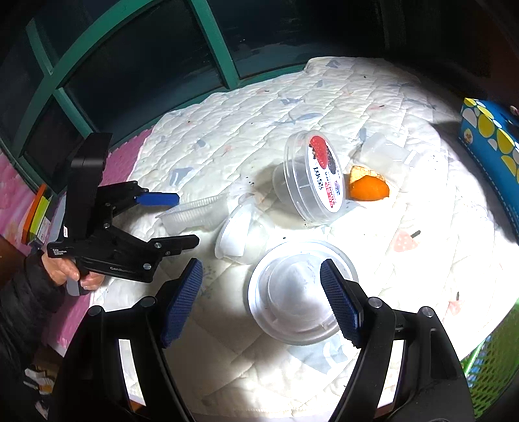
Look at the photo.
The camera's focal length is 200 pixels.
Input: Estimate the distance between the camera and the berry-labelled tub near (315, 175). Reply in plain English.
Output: About 156 millimeters.
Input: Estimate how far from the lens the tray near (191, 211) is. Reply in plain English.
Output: Somewhere near 234 millimeters.
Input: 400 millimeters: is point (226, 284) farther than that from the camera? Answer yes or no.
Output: no
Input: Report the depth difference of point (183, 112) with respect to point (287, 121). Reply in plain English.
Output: 198 millimeters behind.
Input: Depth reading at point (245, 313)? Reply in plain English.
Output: It's about 171 millimeters away.
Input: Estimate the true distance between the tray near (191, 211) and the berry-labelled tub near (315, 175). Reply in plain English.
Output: Estimated: 153 millimeters.
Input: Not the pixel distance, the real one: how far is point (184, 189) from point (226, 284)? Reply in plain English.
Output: About 180 millimeters, straight-line.
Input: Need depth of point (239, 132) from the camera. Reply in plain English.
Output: 359 millimeters from the camera.
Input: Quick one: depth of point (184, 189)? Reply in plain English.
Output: Close to 306 millimeters.
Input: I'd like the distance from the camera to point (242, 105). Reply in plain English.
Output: Roughly 434 millimeters from the viewpoint.
